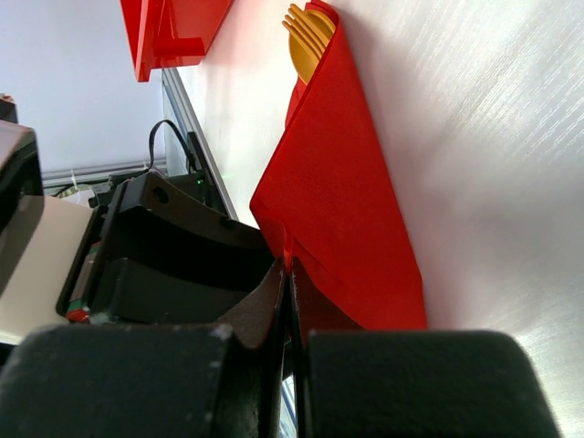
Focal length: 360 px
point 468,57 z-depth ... 132 mm
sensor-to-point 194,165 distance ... 532 mm
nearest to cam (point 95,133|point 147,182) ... Point 147,182
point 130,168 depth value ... 789 mm
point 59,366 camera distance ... 31 mm
